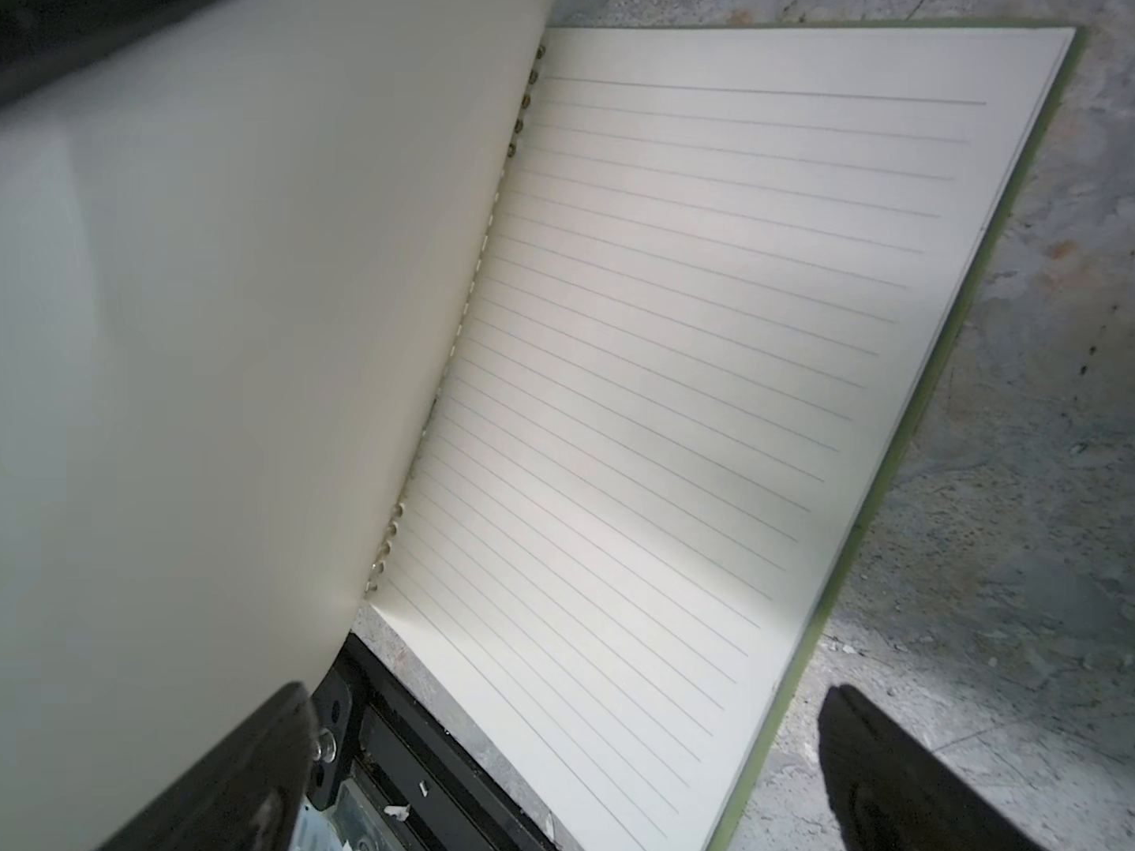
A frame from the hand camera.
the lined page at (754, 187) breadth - 6.5 inches
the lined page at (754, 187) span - 10.3 inches
